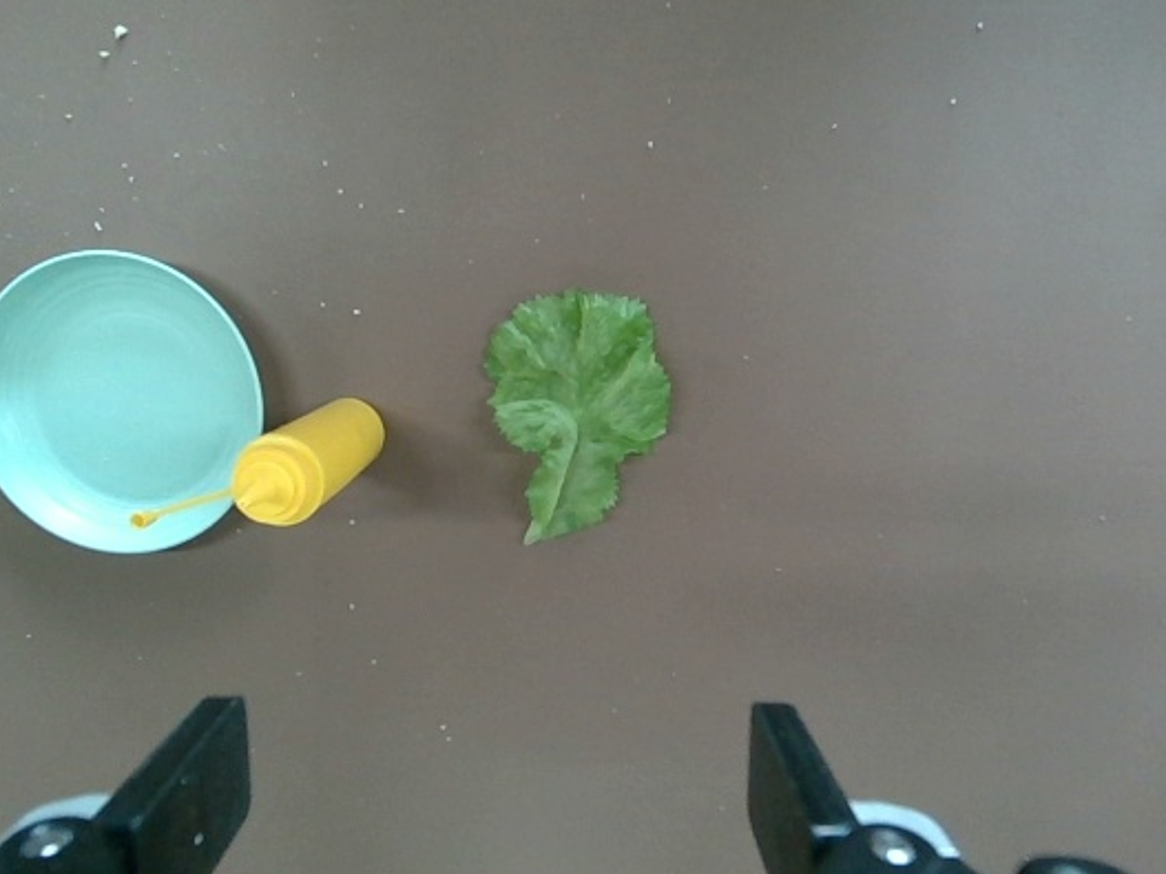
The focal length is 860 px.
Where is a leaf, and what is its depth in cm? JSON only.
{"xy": [580, 397], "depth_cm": 55.1}
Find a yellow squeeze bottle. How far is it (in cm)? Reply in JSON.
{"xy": [299, 463], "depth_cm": 42.4}
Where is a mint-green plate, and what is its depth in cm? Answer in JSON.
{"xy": [111, 390], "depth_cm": 57.2}
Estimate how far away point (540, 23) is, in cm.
52.6
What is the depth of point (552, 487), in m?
0.556
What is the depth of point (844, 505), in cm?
56.5
